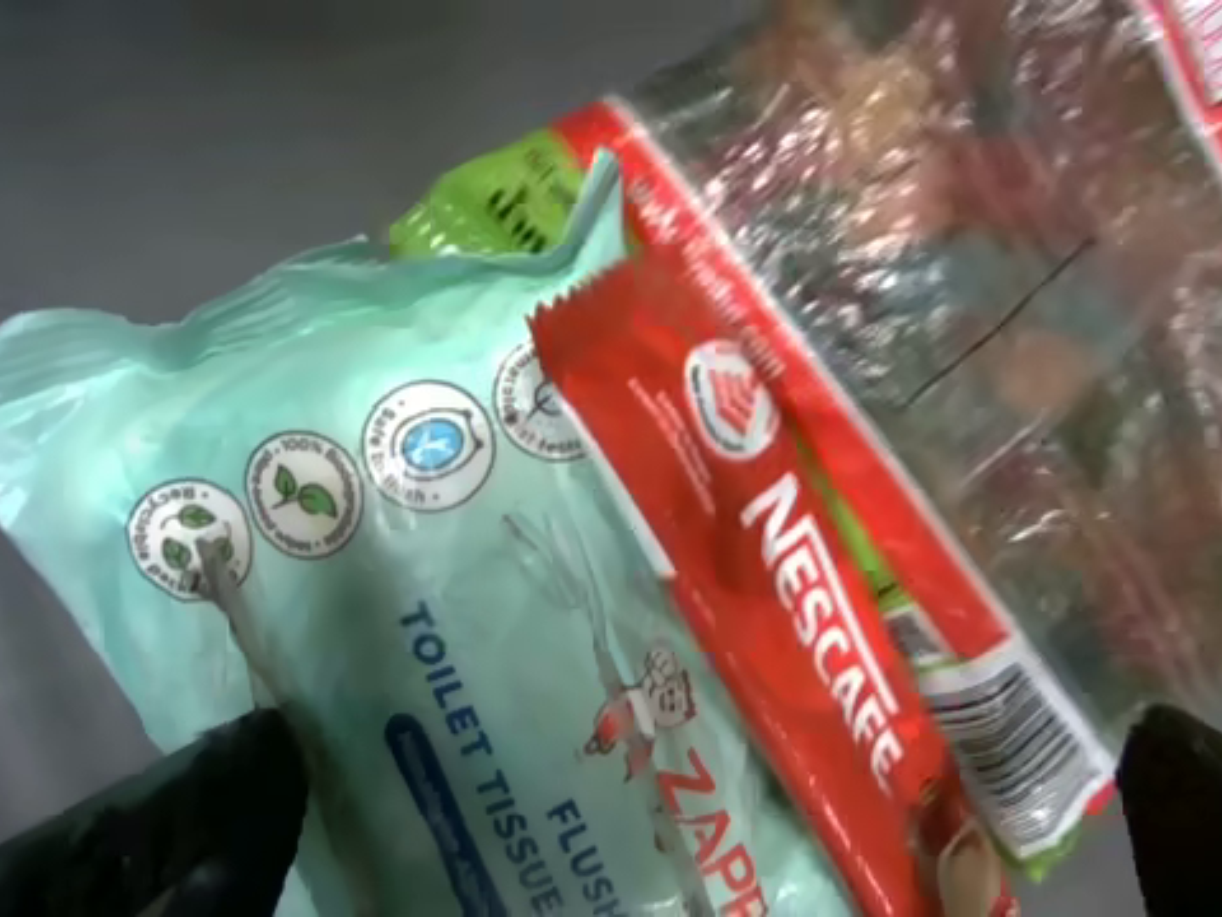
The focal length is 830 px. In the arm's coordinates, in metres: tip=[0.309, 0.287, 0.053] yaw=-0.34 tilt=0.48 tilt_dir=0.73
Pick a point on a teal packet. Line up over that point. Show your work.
Teal packet: at (299, 454)
Going straight down, the gripper lands at: (699, 735)
Gap right in the image ≈ -0.045 m
Gap up in the image ≈ 0.034 m
Image right, in the arm's axes = (cos(yaw), sin(yaw)) = (cos(-0.34), sin(-0.34)) = (0.943, -0.333)
Image up, in the arm's axes = (-sin(yaw), cos(yaw)) = (0.333, 0.943)
Move = gap right × image right + gap up × image up = -0.045 × (0.943, -0.333) + 0.034 × (0.333, 0.943) = (-0.031, 0.047) m
New position = tip + move = (0.309, 0.287) + (-0.031, 0.047) = (0.278, 0.334) m
Length of the move = √((-0.031)² + 0.047²) = 0.056 m
Already lined up (within 0.02 m)? 0.056 ≥ 0.02, so no
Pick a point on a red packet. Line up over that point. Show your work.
Red packet: at (683, 421)
Going straight down, the gripper lands at: (699, 735)
Gap right in the image ≈ -0.003 m
Gap up in the image ≈ 0.037 m
Image right, in the arm's axes = (cos(yaw), sin(yaw)) = (cos(-0.34), sin(-0.34)) = (0.943, -0.333)
Image up, in the arm's axes = (-sin(yaw), cos(yaw)) = (0.333, 0.943)
Move = gap right × image right + gap up × image up = -0.003 × (0.943, -0.333) + 0.037 × (0.333, 0.943) = (0.009, 0.036) m
New position = tip + move = (0.309, 0.287) + (0.009, 0.036) = (0.318, 0.323) m
Length of the move = √(0.009² + 0.036²) = 0.037 m
Already lined up (within 0.02 m)? 0.037 ≥ 0.02, so no
